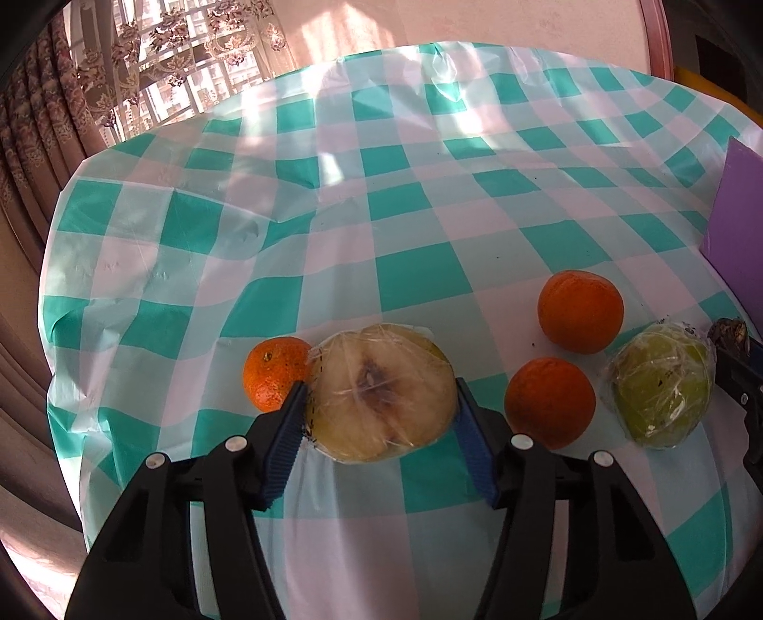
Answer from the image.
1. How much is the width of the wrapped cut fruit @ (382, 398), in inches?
2.3in
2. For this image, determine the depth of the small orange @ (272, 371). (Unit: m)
0.125m
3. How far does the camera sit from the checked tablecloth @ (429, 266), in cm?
19.6cm
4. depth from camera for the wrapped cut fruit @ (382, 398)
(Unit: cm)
10.6cm
